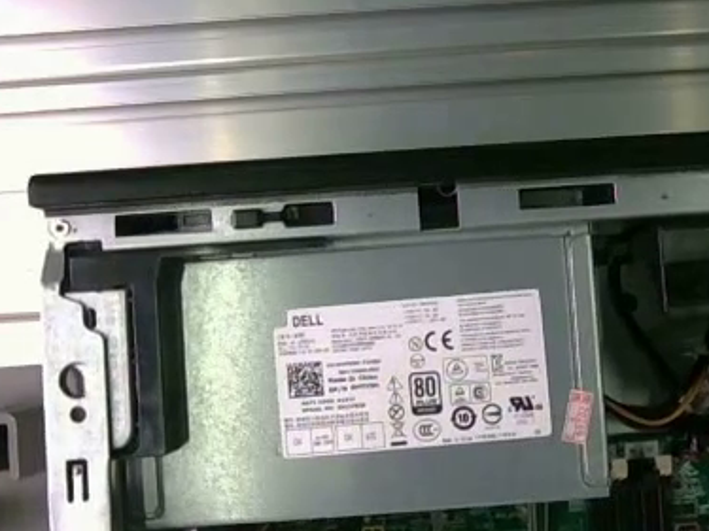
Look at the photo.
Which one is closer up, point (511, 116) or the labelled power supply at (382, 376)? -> the labelled power supply at (382, 376)
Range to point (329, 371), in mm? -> roughly 216 mm
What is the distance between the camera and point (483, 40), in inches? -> roughly 15.0 in
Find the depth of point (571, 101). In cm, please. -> roughly 37.7 cm
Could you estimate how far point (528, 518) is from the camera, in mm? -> roughly 336 mm
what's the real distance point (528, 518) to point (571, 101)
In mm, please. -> roughly 208 mm
